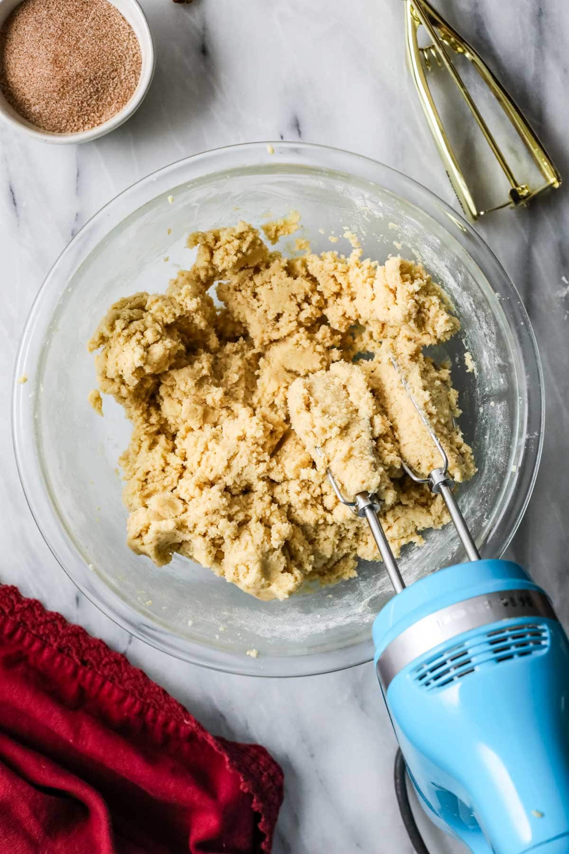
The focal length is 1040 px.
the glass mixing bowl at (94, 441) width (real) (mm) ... 252
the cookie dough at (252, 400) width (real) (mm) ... 200
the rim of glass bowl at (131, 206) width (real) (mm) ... 269
